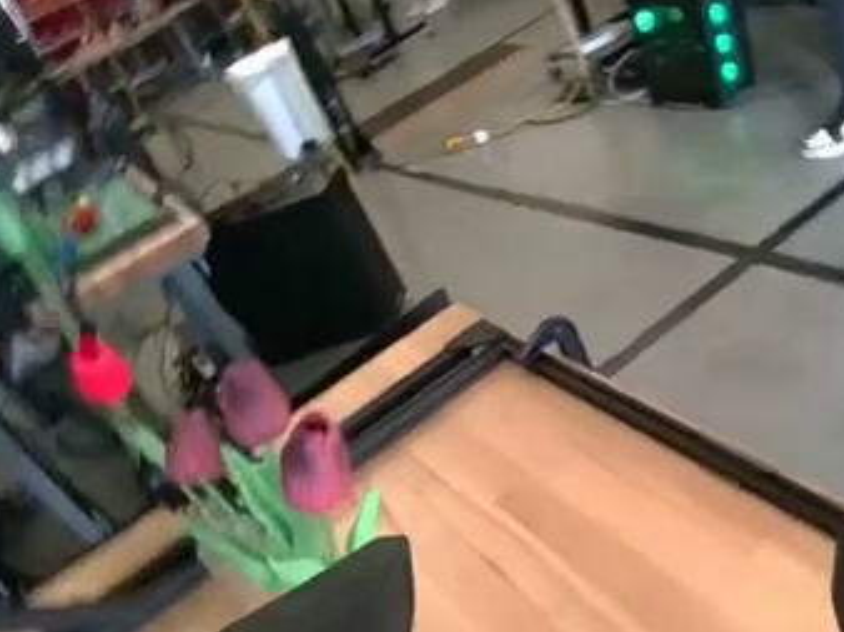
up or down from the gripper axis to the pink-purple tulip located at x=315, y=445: down
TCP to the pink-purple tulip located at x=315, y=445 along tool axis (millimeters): 228
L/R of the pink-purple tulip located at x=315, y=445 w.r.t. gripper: left
